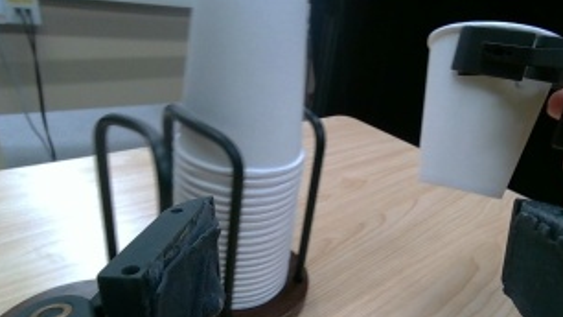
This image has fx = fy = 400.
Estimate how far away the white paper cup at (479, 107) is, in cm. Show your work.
True span ≈ 6.2 cm
Endpoints: (424, 102), (538, 113)
Span in the image = √((538 - 424)² + (113 - 102)²) = 115 px
Distance from the camera = focal length × true span / span in the image = 400 × 6.2 / 115 = 21.6 cm
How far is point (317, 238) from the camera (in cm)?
36.0
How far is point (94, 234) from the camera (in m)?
0.315
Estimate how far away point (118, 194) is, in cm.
37.0
